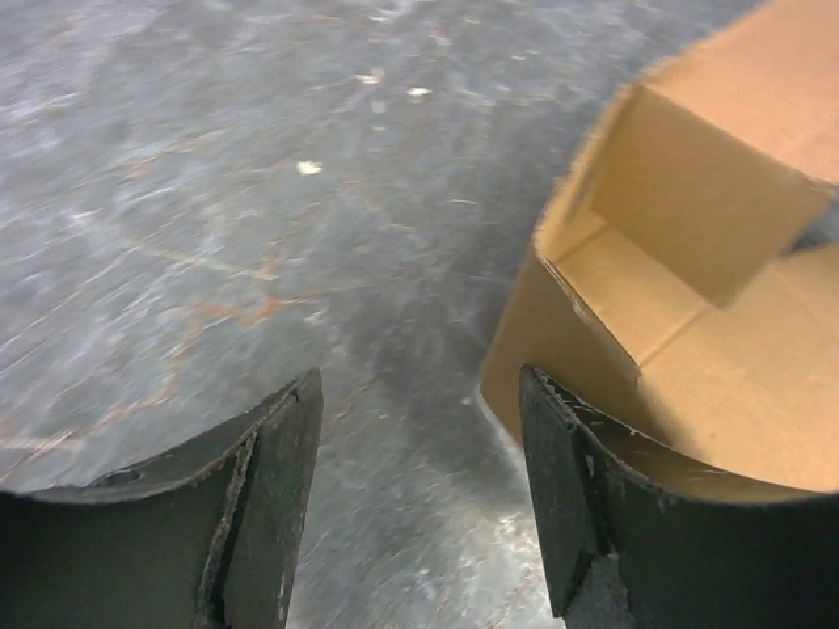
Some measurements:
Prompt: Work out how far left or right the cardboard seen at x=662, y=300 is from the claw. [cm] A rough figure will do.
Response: For the cardboard seen at x=662, y=300: 11 cm right.

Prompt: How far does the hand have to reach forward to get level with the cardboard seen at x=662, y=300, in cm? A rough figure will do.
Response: Looks like 8 cm.

